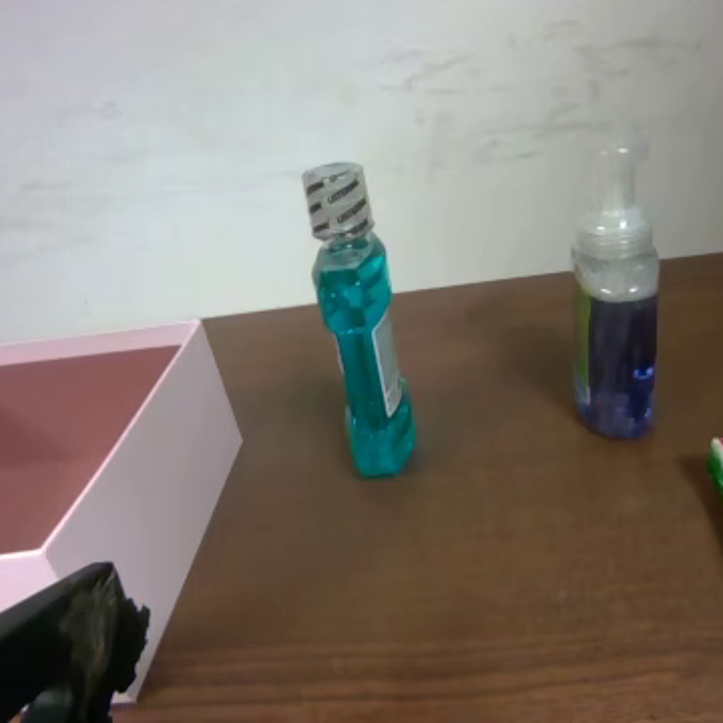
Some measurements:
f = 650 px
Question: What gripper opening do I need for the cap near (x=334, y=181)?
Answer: ~30 mm.

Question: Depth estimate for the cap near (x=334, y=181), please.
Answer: ~321 mm.

